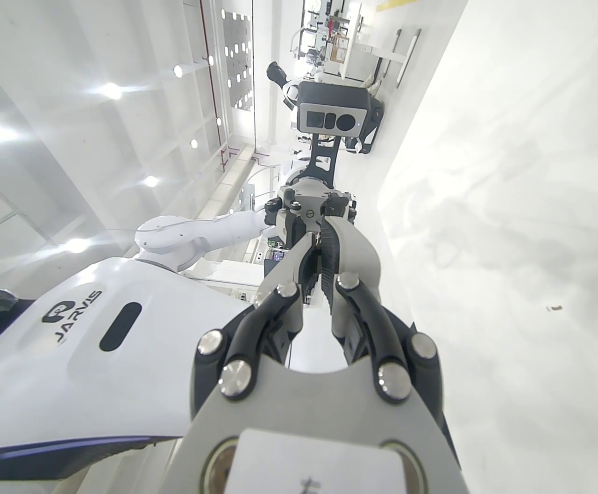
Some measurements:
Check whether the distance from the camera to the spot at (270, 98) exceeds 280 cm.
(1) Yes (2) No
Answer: 1
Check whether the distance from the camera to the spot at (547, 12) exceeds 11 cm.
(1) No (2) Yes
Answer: 2
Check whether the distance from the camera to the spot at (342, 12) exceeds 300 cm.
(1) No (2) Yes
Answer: 2
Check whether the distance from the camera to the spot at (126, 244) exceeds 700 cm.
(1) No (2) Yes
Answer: 1
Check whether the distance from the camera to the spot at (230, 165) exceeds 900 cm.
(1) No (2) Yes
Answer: 1
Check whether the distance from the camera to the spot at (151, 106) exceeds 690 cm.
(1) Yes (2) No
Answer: 2
